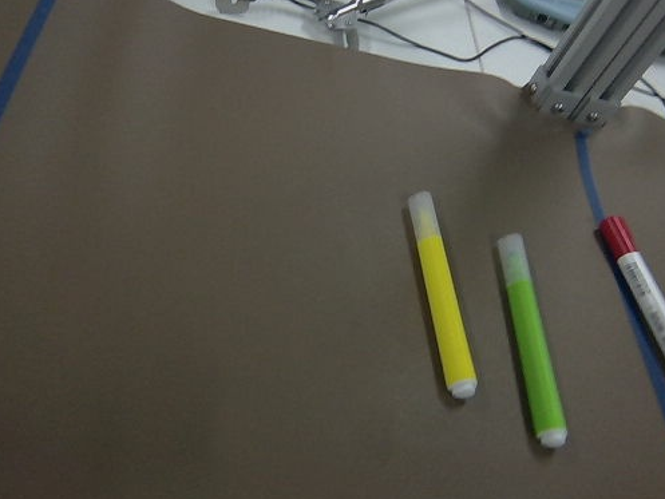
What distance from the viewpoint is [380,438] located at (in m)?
0.30

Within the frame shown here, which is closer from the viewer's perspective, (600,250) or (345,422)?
(345,422)

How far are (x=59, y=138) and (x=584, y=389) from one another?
33.0 centimetres

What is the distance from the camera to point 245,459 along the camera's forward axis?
28.1cm

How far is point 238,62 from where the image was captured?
1.425 feet

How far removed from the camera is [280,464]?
0.929 ft

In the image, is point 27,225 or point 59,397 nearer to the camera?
point 59,397

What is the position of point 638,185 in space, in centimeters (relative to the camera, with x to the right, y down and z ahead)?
(23.7, -5.0, 47.8)

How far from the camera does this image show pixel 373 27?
692 mm

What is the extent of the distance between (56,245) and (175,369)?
0.09m

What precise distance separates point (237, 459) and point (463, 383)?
123mm

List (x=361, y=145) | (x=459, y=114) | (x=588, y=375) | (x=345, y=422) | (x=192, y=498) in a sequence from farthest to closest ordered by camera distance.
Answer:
(x=459, y=114) → (x=361, y=145) → (x=588, y=375) → (x=345, y=422) → (x=192, y=498)

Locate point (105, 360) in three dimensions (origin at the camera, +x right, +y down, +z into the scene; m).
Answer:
(-0.105, 0.051, 0.288)

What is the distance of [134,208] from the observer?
341mm

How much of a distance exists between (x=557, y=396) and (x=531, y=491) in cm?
5.3

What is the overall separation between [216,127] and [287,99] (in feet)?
0.20

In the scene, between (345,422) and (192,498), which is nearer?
(192,498)

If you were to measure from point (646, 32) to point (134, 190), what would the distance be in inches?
14.35

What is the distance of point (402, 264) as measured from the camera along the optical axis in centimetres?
36.9

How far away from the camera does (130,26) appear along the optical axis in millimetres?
423

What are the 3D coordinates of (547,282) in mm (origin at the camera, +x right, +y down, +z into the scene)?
(136, 21, 393)

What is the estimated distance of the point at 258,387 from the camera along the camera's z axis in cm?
30.1

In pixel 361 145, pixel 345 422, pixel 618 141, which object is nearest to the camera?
pixel 345 422
